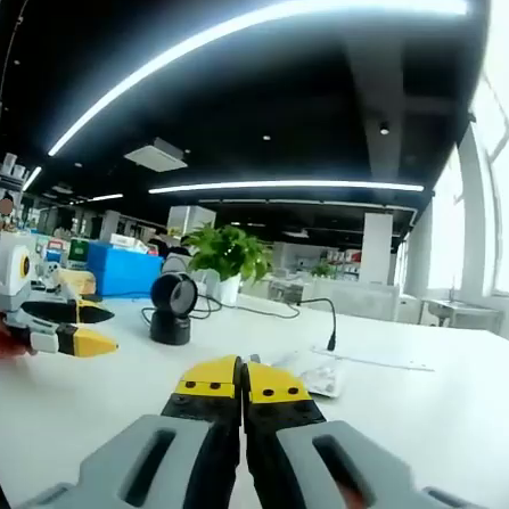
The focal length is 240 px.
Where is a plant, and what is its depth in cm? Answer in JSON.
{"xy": [230, 252], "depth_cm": 91.0}
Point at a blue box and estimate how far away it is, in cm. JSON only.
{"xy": [126, 274], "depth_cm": 66.3}
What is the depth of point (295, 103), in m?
2.44
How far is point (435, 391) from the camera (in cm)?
26.3
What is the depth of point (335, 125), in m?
2.67
